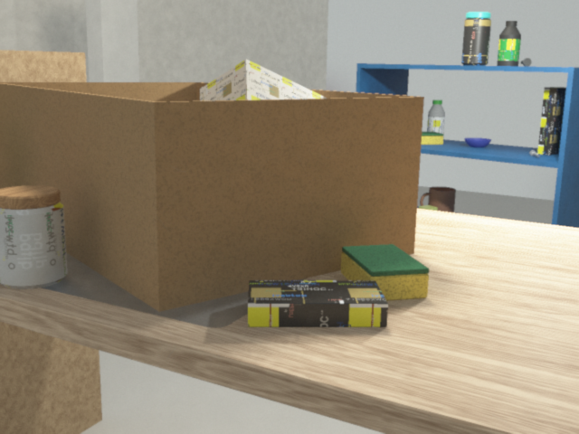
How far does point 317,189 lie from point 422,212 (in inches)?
18.18

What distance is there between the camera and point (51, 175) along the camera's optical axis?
93.5cm

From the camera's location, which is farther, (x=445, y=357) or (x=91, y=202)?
(x=91, y=202)

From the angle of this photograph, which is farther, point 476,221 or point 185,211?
point 476,221

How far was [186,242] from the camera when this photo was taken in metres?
0.717

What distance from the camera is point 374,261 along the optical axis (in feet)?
2.574

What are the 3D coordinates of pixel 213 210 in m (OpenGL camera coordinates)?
(-0.083, 0.007, -0.730)

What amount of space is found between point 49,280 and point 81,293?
4.7 cm

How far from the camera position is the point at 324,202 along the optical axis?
82.9 centimetres

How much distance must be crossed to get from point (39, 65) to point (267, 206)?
3.108ft

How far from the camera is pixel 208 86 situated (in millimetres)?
970

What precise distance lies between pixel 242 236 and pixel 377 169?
220mm

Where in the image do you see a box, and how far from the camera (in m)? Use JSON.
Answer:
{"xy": [316, 304], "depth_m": 0.672}

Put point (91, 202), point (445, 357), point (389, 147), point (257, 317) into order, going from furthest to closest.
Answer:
point (389, 147), point (91, 202), point (257, 317), point (445, 357)

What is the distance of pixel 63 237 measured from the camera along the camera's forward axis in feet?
2.613

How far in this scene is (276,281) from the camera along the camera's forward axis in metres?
0.736

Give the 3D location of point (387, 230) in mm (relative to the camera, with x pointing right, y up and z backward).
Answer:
(133, -18, -909)

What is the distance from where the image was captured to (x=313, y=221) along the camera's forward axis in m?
0.824
